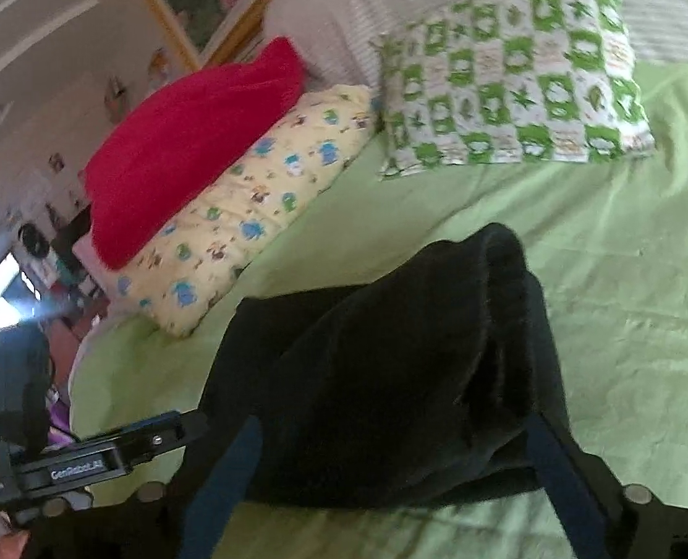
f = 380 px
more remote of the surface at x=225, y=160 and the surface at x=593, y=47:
The surface at x=225, y=160
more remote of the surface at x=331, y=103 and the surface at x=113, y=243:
The surface at x=331, y=103
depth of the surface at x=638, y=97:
25.1 cm
